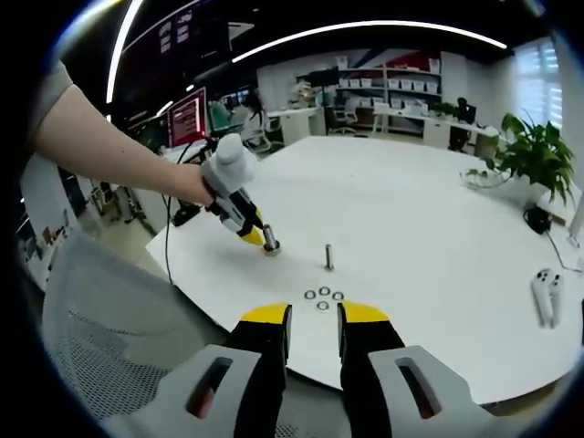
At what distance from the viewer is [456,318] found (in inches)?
8.19

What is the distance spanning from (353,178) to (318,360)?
562 mm

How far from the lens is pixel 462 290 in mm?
245

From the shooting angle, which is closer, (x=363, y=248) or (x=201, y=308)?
(x=201, y=308)

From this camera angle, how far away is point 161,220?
1.737 metres

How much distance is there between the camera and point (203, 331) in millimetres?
264

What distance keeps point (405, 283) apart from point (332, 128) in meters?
4.722

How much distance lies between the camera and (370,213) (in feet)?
1.544

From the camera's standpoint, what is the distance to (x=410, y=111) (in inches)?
96.93

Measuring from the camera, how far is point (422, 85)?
3366 millimetres

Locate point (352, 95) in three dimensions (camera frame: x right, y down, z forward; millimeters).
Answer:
(1314, -3470, 4522)

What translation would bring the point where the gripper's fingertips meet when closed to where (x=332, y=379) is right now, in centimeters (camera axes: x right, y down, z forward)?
(2.3, 15.4, 5.8)

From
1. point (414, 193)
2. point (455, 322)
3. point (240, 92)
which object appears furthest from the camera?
point (240, 92)

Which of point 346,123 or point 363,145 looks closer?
point 363,145

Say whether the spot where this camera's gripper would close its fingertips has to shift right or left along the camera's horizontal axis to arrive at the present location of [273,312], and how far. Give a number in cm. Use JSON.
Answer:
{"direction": "left", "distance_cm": 2.8}

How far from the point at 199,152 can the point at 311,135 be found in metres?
3.533

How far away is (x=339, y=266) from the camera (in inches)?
13.66

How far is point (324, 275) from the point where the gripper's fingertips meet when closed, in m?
0.216

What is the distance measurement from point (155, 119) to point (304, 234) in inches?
195.29

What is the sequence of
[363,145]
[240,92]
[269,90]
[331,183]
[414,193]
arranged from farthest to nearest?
[269,90]
[240,92]
[363,145]
[331,183]
[414,193]

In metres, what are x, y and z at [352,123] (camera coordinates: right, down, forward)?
(1.177, -2.394, 4.353)

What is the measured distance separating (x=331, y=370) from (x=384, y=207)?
406 millimetres

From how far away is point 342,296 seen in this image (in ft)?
0.967

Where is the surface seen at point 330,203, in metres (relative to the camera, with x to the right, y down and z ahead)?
(0.069, -0.043, 0.530)

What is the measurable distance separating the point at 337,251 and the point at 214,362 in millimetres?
344

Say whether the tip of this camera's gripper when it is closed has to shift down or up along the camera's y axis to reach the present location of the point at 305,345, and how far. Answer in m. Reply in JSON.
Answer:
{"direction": "down", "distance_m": 0.126}

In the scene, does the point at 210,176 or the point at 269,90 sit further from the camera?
the point at 269,90
